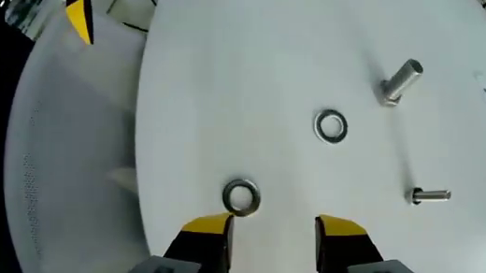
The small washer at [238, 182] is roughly 3.5 cm across.
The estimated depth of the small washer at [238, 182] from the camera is 17.7 cm.
